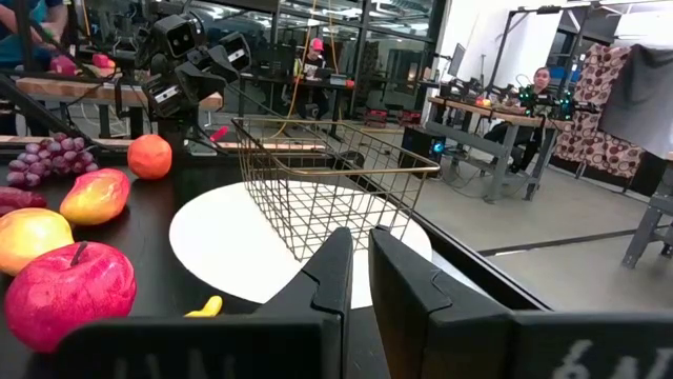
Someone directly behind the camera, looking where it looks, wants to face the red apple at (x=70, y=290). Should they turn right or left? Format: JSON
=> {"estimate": "left"}
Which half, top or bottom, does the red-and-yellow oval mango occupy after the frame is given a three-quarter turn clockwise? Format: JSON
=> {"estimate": "bottom"}
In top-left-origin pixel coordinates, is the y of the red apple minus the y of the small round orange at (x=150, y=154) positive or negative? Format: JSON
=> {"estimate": "positive"}
